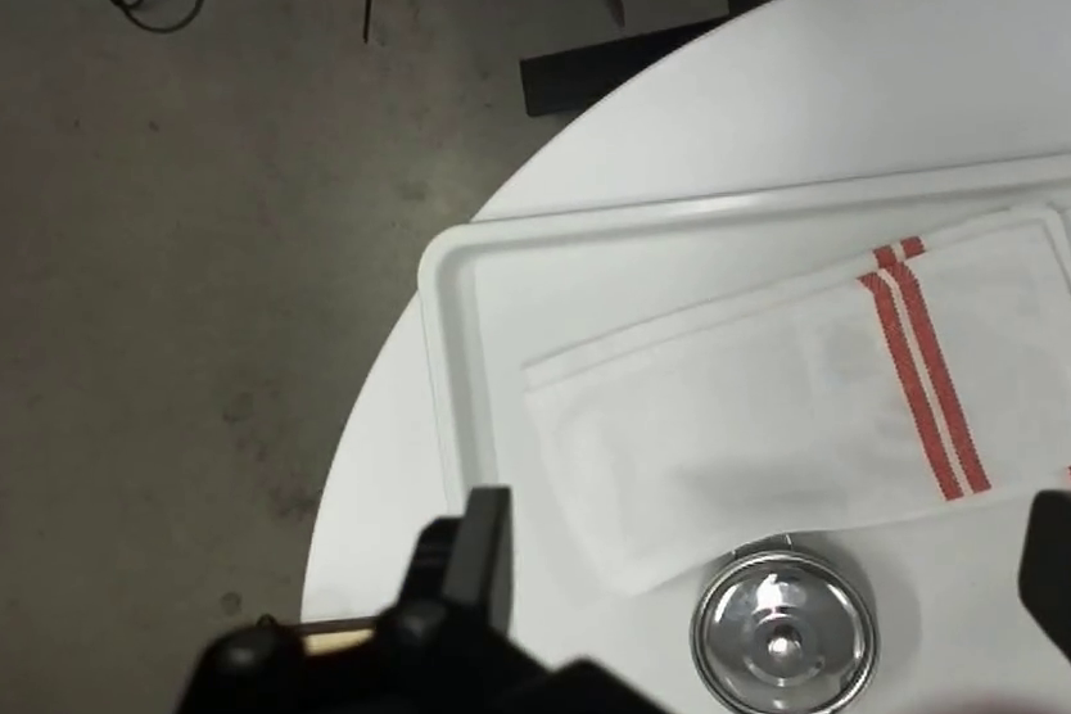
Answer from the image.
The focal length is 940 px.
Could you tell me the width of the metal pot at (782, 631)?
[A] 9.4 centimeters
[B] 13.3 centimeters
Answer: [A] 9.4 centimeters
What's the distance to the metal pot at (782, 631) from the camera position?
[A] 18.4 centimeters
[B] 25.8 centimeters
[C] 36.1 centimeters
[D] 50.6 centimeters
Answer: [D] 50.6 centimeters
